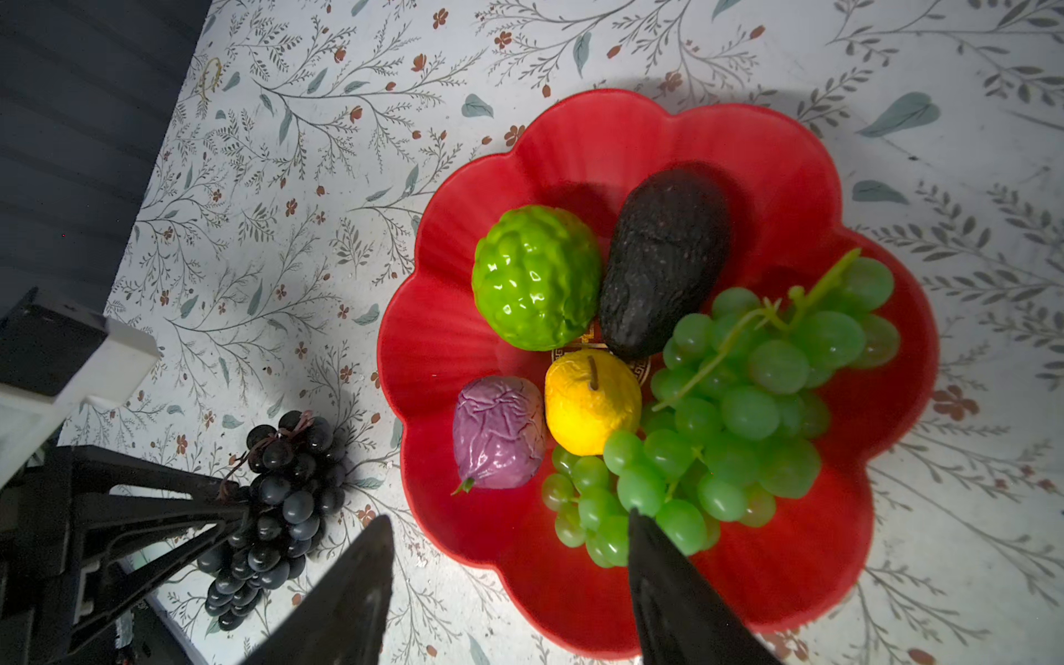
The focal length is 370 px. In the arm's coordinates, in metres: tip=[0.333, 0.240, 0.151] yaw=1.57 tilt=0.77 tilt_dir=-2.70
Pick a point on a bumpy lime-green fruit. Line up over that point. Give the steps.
Bumpy lime-green fruit: pixel (536, 275)
Going straight down, the gripper lands at: (587, 475)
Offset right in the picture ~ -0.013 m
Offset up in the picture ~ 0.089 m
Picture right, in the arm's axes = (cos(yaw), sin(yaw)) = (cos(1.57), sin(1.57)) = (0.001, 1.000)
Picture up, in the arm's axes = (-sin(yaw), cos(yaw)) = (-1.000, 0.001)
Move = offset right * picture right + offset up * picture up = -0.013 * (0.001, 1.000) + 0.089 * (-1.000, 0.001) = (-0.089, -0.013) m
New position = tip + move = (0.333, 0.240) + (-0.089, -0.013) = (0.244, 0.227) m
Distance to move = sqrt((-0.089)**2 + (-0.013)**2) = 0.090 m
Lined up already (within 0.02 m)? 0.090 >= 0.02, so no
